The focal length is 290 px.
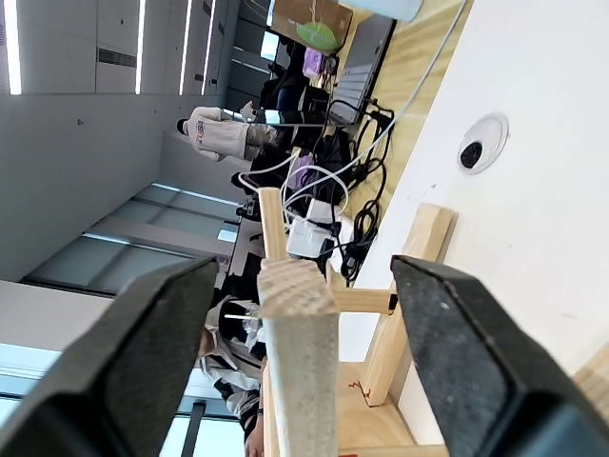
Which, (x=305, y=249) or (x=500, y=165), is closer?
(x=500, y=165)

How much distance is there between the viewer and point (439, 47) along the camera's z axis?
1.233 feet

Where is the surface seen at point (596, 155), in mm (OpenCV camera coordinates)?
(179, -56, 174)

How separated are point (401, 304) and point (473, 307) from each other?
0.109ft

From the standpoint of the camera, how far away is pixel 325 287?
9.0 centimetres

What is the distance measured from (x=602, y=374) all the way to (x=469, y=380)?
6.28 inches

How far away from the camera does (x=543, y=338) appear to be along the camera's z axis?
185 millimetres

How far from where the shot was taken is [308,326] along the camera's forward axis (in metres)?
0.083

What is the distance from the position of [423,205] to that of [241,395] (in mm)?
1170

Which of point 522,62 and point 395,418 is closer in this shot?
point 522,62

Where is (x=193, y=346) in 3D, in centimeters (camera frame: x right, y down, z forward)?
(-3.1, 2.8, 8.2)

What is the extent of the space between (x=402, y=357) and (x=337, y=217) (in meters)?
0.312

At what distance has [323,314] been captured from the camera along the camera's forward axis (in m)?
0.081

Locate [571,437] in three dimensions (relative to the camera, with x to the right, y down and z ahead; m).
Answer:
(0.042, 0.030, 0.044)

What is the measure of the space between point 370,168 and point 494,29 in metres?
0.264

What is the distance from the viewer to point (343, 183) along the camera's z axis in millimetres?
598

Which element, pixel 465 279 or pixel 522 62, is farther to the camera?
pixel 522 62

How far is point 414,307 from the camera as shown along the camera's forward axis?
3.36 inches

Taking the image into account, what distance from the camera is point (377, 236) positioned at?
1.420 feet

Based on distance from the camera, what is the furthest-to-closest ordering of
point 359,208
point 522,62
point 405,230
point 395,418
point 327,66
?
point 327,66 → point 359,208 → point 405,230 → point 395,418 → point 522,62

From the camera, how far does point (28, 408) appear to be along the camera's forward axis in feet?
0.143

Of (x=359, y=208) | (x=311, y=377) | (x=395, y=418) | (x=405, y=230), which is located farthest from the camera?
(x=359, y=208)

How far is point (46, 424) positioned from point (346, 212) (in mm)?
558
